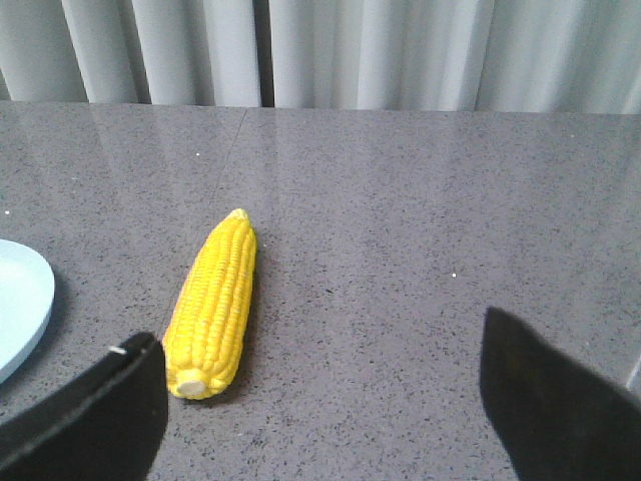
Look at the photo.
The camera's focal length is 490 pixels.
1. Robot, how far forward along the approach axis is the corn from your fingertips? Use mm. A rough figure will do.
160
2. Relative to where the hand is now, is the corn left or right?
left
